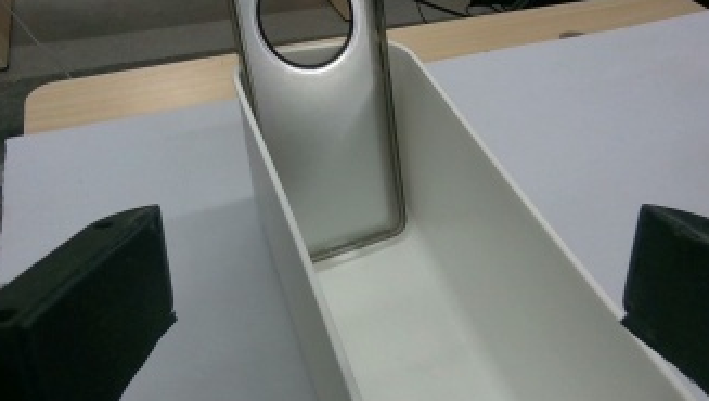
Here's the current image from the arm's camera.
**Question:** I wonder if point [261, 61] is further away from the camera than point [311, 267].
**Answer:** yes

**Question:** Tell me the depth offset from point [452, 386] to point [350, 165].
**Answer:** 3.5 cm

**Question:** Say the depth of point [209, 241].
**Answer:** 27.9 cm

